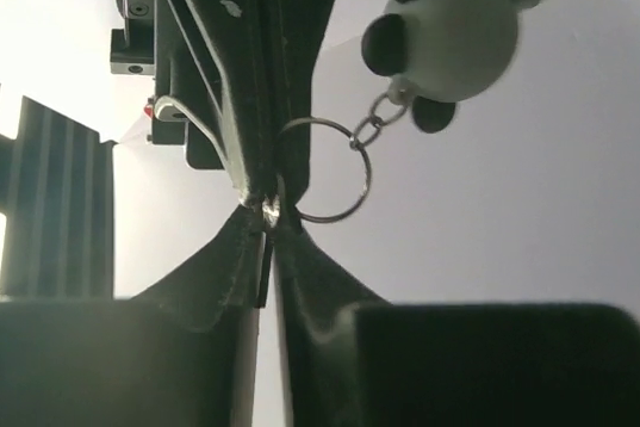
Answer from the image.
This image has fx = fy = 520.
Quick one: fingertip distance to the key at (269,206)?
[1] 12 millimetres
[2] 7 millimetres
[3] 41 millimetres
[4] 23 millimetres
3
